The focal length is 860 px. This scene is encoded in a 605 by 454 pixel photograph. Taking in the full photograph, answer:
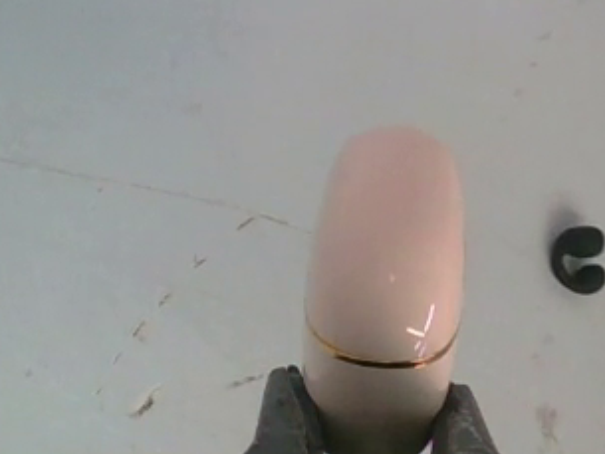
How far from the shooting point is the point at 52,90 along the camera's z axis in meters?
0.244

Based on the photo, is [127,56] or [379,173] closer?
[379,173]

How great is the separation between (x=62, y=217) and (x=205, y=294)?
0.045 meters

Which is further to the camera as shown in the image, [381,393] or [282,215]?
[282,215]

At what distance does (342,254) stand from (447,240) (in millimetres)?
15

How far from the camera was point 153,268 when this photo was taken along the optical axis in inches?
9.77

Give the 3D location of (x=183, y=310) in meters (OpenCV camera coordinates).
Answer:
(-0.033, 0.024, 0.250)

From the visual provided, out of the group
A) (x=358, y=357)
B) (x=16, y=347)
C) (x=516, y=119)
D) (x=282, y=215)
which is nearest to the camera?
(x=358, y=357)

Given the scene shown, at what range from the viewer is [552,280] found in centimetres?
32.0

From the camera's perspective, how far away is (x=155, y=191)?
0.830 feet

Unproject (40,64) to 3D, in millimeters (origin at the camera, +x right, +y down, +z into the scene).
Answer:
(-70, -43, 244)

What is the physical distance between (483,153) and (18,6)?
16.2 centimetres

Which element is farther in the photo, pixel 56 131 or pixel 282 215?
pixel 282 215

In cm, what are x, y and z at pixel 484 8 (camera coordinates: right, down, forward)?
(7.0, -8.3, 32.7)

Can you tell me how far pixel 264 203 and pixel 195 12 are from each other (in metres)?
0.061

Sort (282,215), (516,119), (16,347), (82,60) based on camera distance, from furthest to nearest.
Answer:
(516,119) → (282,215) → (82,60) → (16,347)

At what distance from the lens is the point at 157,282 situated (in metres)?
0.248

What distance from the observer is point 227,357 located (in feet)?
0.832

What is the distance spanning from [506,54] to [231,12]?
4.49 inches

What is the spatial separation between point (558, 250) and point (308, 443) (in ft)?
0.754

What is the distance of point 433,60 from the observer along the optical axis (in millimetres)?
310

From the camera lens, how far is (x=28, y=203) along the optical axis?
0.236 m

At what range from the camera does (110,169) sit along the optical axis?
248 millimetres
